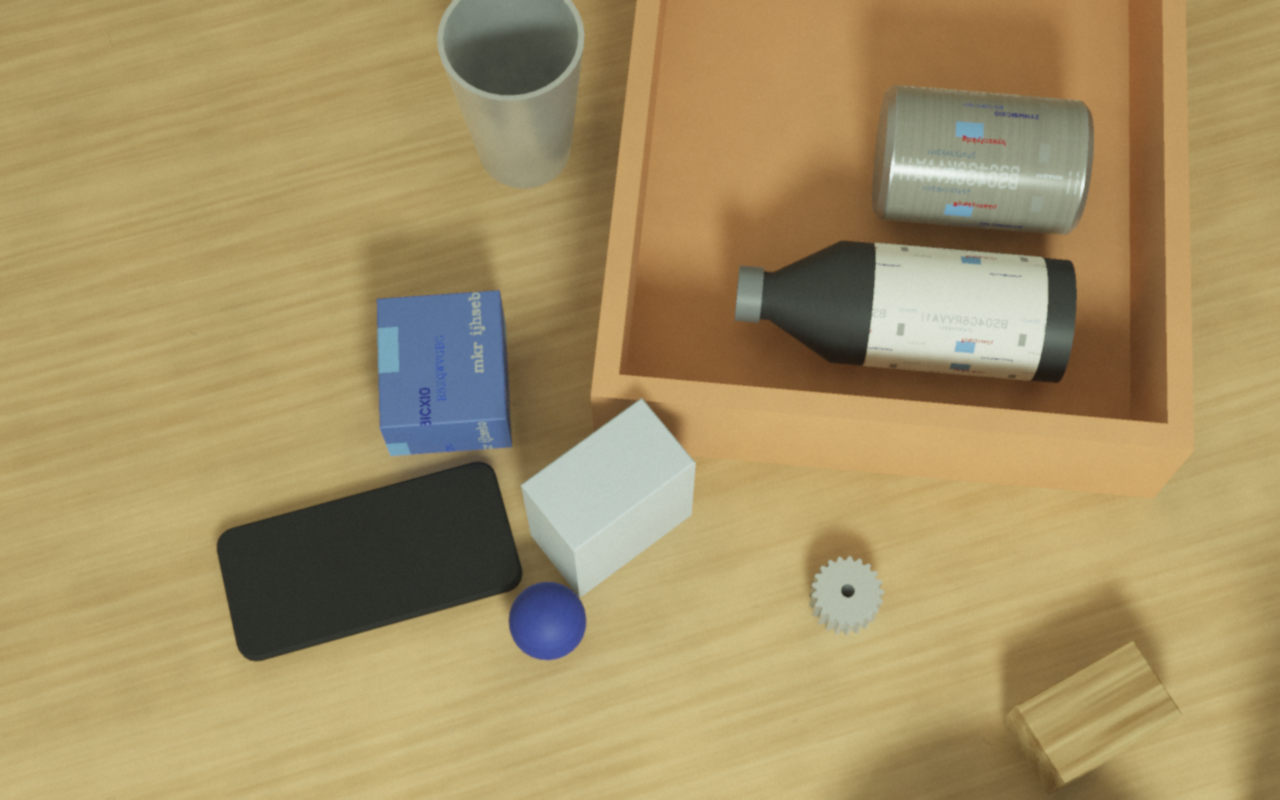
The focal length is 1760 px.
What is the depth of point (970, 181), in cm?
94.0
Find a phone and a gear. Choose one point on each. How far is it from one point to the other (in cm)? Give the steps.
Phone: at (367, 561), depth: about 92.2 cm
Gear: at (850, 585), depth: about 90.5 cm
Difference in the image plane: about 25.1 cm
Depth difference = 92.2 - 90.5 = 1.7 cm
Total distance = sqrt(difference in the image plane^2 + depth difference^2) = sqrt(25.1^2 + 1.7^2) = 25.2 cm
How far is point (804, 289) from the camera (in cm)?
92.4
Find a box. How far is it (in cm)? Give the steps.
Position in the image: (443, 373)
Edges: (437, 294), (447, 451)
Apparent size = sqrt((447 - 437)^2 + (451 - 294)^2) = 157 px
True size: about 8.3 cm
Distance from the camera = focal length * true size / apparent size = 1760 * 8.3 / 157 = 93.0 cm
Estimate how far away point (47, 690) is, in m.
0.905
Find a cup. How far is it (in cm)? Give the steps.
Position in the image: (511, 66)
Edges: (455, 94), (577, 94)
Apparent size = 577 - 455 = 122 px
True size: about 6.5 cm
Distance from the camera = focal length * true size / apparent size = 1760 * 6.5 / 122 = 93.8 cm
